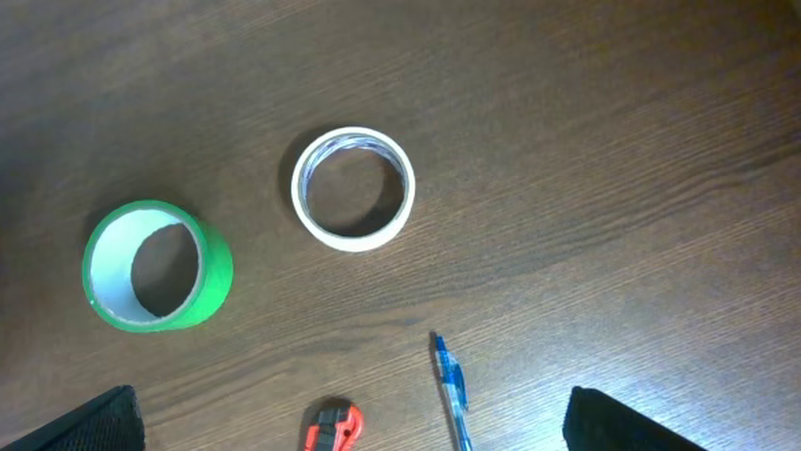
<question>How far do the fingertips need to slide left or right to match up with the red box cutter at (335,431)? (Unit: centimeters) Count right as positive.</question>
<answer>-1.6</answer>
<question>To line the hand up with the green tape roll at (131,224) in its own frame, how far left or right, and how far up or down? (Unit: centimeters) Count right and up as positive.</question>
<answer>-16.5, -4.8</answer>
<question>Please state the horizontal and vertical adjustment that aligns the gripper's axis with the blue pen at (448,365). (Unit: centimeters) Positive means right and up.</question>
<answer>+6.5, -14.0</answer>
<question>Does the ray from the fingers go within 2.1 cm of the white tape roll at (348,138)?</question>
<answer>Yep</answer>
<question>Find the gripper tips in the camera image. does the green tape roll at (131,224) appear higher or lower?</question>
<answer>Higher</answer>
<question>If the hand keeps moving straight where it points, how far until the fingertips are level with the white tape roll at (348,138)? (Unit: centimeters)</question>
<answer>27.0</answer>
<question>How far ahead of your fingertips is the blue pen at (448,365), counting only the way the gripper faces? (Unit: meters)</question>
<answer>0.186</answer>
